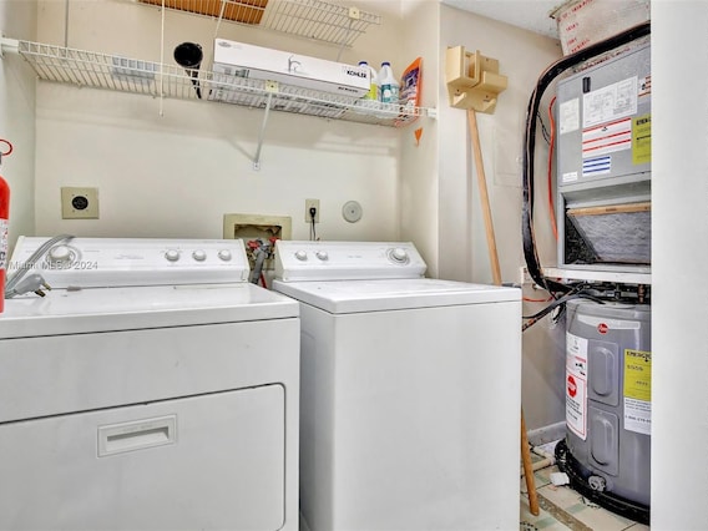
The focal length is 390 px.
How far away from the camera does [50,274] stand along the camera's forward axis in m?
1.30

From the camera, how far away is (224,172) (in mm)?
1881

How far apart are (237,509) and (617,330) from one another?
1626 mm

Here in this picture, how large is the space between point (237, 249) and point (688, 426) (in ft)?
5.51

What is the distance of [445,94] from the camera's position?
199 centimetres

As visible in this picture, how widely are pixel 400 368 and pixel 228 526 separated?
0.62 metres

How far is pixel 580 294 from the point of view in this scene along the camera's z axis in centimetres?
193

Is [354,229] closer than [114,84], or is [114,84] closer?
[114,84]

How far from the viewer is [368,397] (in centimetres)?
114

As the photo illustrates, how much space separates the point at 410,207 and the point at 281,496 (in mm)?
1582

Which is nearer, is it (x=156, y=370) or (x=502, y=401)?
(x=156, y=370)

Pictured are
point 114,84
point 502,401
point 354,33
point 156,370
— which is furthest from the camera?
point 354,33

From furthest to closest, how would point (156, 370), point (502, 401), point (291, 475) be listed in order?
point (502, 401) > point (291, 475) > point (156, 370)

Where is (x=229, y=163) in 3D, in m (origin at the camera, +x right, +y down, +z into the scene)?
(-0.61, -0.50, 1.89)

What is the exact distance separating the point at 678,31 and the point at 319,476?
5.77 ft

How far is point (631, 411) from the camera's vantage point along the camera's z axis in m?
1.65

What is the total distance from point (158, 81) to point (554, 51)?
219cm

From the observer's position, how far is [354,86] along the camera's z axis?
1.73 meters

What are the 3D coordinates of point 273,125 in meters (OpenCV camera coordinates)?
(-0.41, -0.72, 1.98)

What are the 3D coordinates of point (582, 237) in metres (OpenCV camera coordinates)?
(1.14, -0.14, 2.00)

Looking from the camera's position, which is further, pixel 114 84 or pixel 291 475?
pixel 114 84

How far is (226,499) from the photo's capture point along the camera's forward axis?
0.99m

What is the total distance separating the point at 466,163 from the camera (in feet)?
6.79
